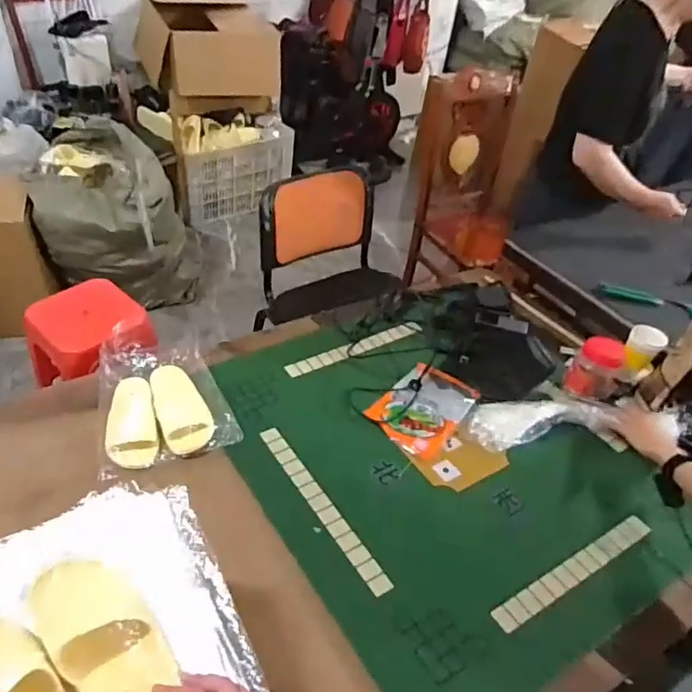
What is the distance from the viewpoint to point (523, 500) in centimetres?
115.9

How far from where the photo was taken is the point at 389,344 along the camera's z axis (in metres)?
1.448

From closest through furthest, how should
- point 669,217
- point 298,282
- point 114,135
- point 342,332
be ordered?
point 342,332 → point 669,217 → point 114,135 → point 298,282

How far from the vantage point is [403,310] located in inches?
61.88

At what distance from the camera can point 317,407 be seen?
1.244 meters

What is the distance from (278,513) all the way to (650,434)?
85.0 centimetres

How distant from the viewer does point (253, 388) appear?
4.084 feet

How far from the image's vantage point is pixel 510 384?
1298 millimetres

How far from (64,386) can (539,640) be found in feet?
3.566

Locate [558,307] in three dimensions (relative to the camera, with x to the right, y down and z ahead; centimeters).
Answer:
(63.9, -10.9, 176.0)

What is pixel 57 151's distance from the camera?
215.2 centimetres

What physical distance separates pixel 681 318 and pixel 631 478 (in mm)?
562

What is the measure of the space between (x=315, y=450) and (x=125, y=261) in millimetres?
1597

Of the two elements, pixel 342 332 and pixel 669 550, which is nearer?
pixel 669 550

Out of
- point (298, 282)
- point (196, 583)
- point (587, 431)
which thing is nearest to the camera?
point (196, 583)

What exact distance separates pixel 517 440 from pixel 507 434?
0.044 metres

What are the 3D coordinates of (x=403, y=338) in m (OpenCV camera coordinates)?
(0.146, -0.017, 1.461)

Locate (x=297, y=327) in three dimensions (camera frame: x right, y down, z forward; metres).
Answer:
(-0.133, -0.045, 1.441)

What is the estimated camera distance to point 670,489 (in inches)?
44.94

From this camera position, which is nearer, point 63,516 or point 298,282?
point 63,516

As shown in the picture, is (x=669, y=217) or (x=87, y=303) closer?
(x=87, y=303)

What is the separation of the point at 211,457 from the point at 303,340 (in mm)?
466

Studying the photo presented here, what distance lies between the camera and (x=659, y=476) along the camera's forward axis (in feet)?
3.819
